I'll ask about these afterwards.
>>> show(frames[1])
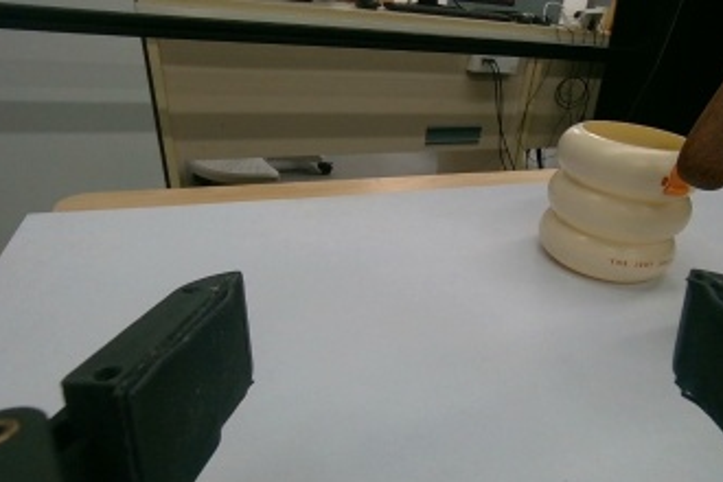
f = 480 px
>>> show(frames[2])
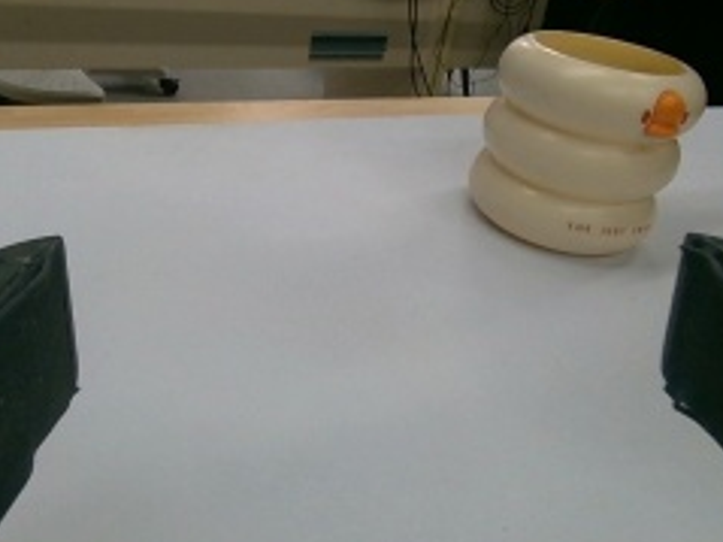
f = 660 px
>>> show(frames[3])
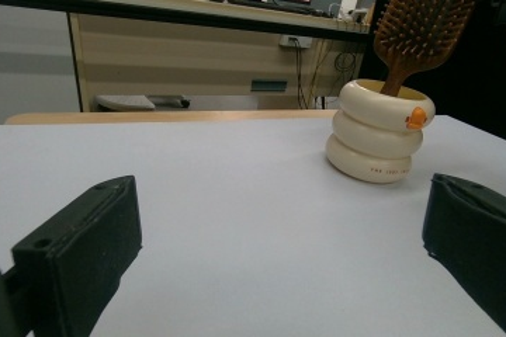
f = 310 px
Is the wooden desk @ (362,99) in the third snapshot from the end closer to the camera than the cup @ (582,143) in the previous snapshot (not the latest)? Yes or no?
No.
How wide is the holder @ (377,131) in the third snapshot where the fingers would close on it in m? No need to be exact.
0.10 metres.
